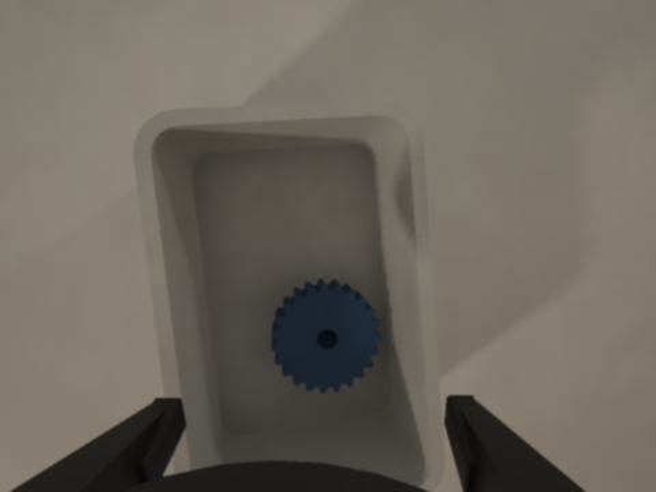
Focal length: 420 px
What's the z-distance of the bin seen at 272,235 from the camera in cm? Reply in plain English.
Relative to the camera, the bin seen at 272,235 sits at a depth of 19.7 cm.
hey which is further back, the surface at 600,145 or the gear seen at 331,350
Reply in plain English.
Between the surface at 600,145 and the gear seen at 331,350, the more distant from the lens is the surface at 600,145.
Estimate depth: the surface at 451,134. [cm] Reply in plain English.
Measured from the camera, the surface at 451,134 is 20.5 cm away.
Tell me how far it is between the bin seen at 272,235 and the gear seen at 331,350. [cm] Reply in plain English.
The estimated distance from the gear seen at 331,350 to the bin seen at 272,235 is 5.9 cm.
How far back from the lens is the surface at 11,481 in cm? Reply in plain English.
The z-distance from the camera to the surface at 11,481 is 19.7 cm.
